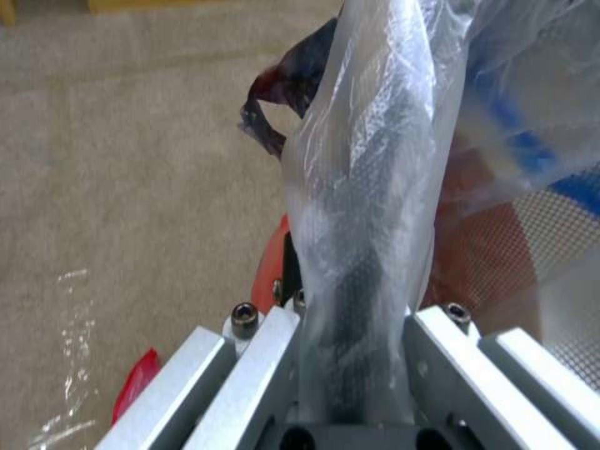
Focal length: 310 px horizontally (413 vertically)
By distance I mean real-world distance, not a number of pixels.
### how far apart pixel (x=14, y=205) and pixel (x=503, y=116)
~683 mm

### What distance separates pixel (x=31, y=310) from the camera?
~432 mm

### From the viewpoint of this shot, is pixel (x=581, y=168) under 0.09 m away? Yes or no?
no

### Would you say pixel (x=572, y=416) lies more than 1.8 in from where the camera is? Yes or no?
yes

